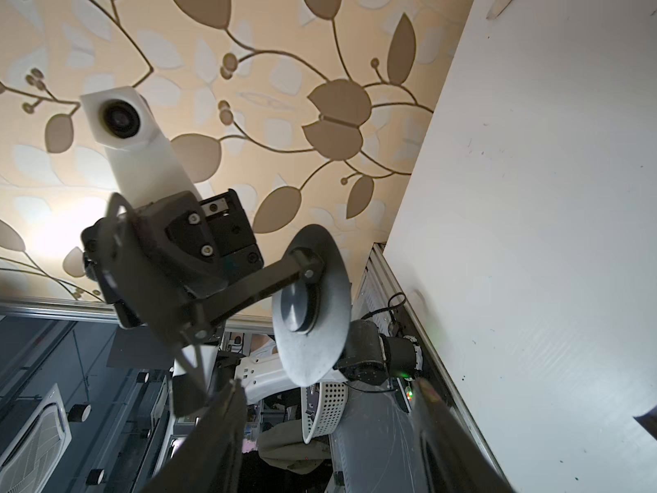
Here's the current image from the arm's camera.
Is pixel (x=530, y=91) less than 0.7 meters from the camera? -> Yes.
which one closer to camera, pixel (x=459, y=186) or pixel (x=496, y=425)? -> pixel (x=496, y=425)
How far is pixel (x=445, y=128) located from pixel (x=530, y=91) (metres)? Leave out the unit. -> 0.171
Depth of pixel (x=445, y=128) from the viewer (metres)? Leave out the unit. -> 0.512
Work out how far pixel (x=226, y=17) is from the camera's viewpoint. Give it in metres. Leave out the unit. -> 0.489
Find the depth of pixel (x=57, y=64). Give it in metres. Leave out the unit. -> 0.491
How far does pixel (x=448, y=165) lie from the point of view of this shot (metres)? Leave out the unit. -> 0.491
